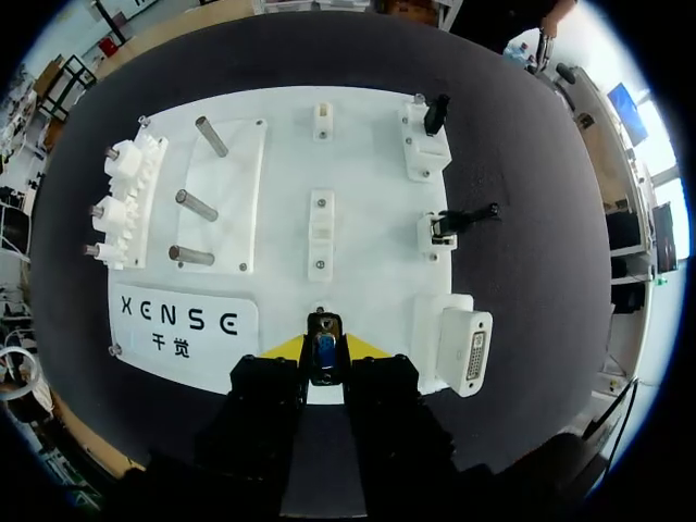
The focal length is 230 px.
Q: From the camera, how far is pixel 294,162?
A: 155mm
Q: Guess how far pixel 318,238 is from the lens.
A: 146mm
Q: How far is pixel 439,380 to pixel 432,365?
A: 12mm
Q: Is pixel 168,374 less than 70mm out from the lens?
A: No
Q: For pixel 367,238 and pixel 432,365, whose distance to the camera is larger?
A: Pixel 367,238
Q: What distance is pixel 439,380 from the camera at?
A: 116mm
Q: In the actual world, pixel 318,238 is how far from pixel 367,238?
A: 32mm
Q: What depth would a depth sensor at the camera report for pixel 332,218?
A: 150mm
